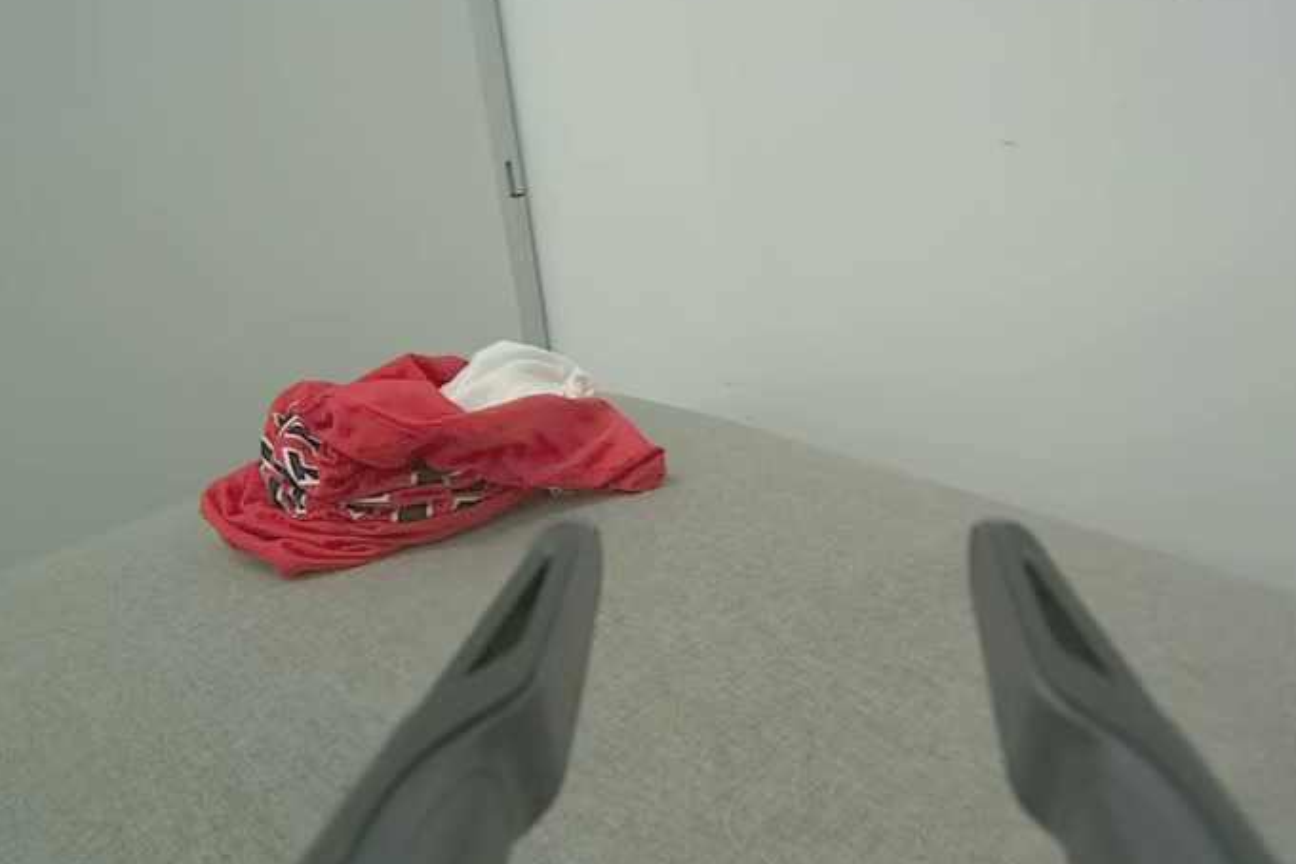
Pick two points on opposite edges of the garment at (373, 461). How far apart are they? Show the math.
True span ≈ 20.3 cm
Endpoints: (200, 506), (607, 401)
Span in the image = √((607 − 200)² + (506 − 401)²) = 420 px
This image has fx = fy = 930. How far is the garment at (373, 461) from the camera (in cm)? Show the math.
Distance from the camera = focal length × true span / span in the image = 930 × 20.3 / 420 = 45.0 cm
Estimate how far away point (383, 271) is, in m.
0.880
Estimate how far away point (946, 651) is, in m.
0.352
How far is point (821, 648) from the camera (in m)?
0.355
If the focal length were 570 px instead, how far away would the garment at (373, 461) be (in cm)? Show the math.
Distance from the camera = focal length × true span / span in the image = 570 × 20.3 / 420 = 27.6 cm
